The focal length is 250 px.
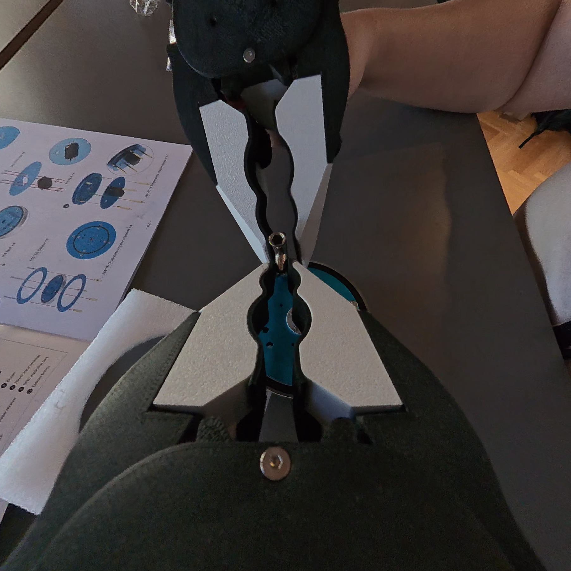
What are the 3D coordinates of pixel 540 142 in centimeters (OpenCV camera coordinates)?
(201.5, -112.8, 203.6)

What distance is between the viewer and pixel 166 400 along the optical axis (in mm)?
65

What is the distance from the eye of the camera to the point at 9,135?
26.6 centimetres

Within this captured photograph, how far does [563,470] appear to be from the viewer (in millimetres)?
159

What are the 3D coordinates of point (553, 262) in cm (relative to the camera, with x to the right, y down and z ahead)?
(22.0, -1.9, 21.1)

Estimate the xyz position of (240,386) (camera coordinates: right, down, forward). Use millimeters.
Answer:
(-12, 28, 69)

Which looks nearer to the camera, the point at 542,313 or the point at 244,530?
the point at 244,530

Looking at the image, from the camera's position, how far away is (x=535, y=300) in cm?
20.6

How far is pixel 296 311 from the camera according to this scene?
106mm

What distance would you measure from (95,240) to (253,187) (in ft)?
0.54

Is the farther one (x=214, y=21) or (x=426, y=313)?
(x=426, y=313)

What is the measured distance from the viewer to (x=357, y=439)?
6.1 centimetres

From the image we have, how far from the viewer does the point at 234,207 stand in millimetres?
150

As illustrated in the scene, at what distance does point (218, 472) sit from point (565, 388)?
0.25m

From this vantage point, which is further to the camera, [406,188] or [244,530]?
[406,188]

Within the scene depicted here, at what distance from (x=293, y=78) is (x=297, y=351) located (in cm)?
14.0

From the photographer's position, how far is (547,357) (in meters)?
0.19

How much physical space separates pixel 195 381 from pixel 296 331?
94 millimetres

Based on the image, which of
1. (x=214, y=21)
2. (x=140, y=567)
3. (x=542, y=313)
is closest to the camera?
(x=140, y=567)

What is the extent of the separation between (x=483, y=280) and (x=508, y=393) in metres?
0.09

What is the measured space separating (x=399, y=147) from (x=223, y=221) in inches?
8.06

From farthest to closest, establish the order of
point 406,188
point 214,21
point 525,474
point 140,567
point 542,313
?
1. point 406,188
2. point 542,313
3. point 525,474
4. point 214,21
5. point 140,567

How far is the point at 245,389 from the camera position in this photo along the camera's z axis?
6.9 cm
